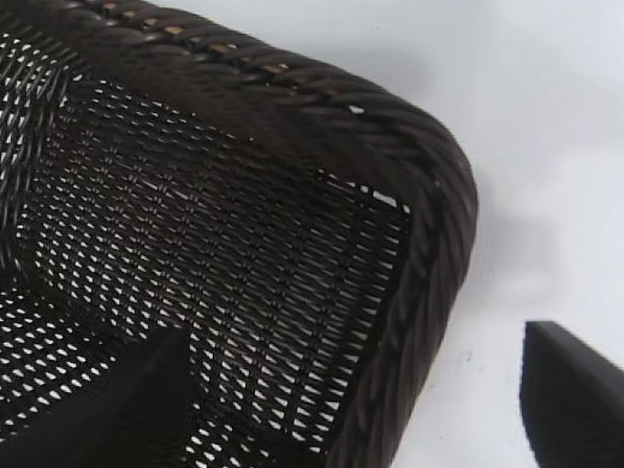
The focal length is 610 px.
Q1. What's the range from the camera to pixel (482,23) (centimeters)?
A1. 31.5 cm

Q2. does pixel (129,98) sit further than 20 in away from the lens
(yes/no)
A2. no

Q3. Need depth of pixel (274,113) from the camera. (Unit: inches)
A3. 9.4 in

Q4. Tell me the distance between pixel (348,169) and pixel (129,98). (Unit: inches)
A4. 6.7 in

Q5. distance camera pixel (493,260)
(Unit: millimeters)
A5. 288 mm

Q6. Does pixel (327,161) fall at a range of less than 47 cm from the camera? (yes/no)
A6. yes

